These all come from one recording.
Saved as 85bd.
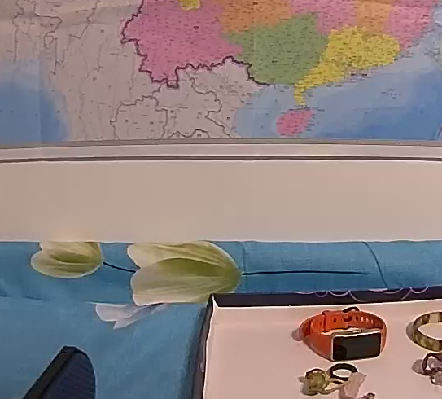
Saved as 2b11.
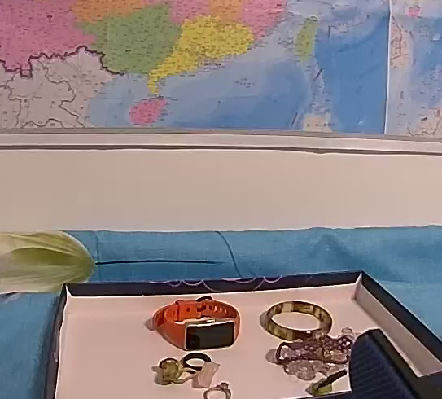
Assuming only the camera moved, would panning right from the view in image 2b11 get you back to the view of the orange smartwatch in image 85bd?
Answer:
no
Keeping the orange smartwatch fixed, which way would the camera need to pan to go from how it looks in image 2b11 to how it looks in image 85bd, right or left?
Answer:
left
